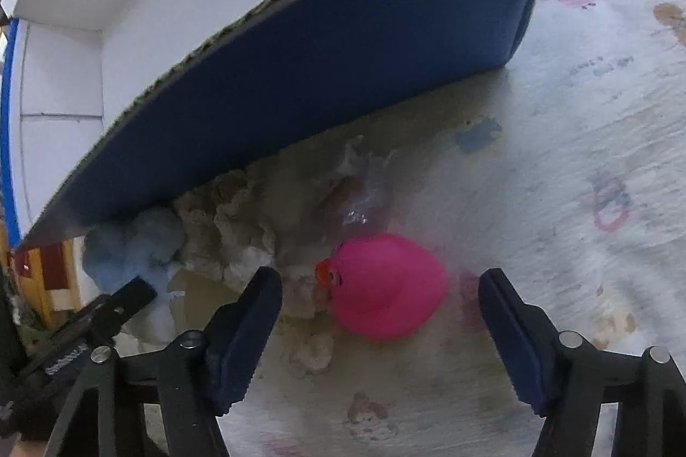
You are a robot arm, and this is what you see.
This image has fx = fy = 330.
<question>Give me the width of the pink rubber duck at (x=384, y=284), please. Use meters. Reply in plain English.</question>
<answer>The pink rubber duck at (x=384, y=284) has a width of 0.044 meters.</answer>
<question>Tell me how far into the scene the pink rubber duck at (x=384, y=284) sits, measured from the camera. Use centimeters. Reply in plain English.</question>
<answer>From the viewpoint of this photo, the pink rubber duck at (x=384, y=284) is 11.2 centimeters away.</answer>
